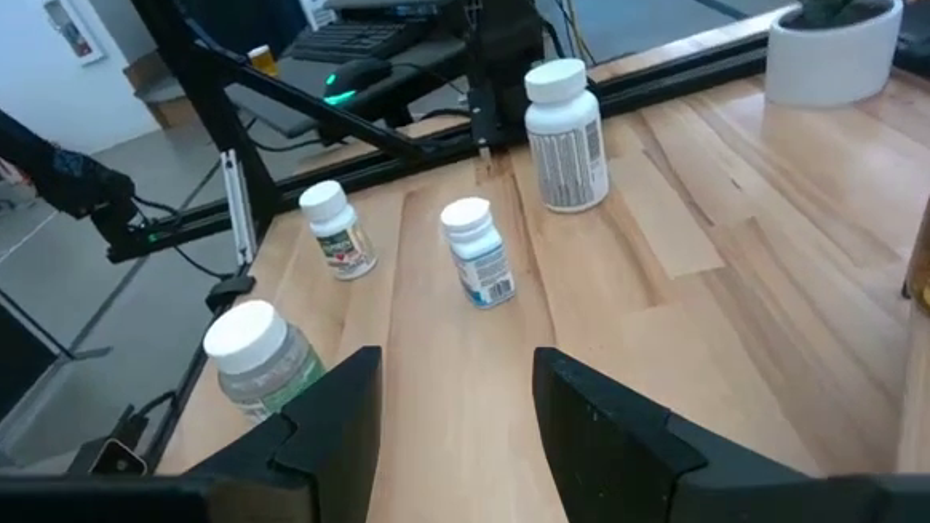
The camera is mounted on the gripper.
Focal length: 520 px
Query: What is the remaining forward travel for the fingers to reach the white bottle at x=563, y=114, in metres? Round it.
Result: 0.37 metres.
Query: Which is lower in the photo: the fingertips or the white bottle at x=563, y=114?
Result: The fingertips.
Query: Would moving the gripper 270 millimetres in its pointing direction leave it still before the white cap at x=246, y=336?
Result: Nope.
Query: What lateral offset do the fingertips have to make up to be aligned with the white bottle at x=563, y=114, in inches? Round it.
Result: Right: 5 inches.
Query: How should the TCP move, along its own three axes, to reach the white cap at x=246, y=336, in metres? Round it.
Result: Left: 0.11 metres, down: 0.09 metres, forward: 0.19 metres.
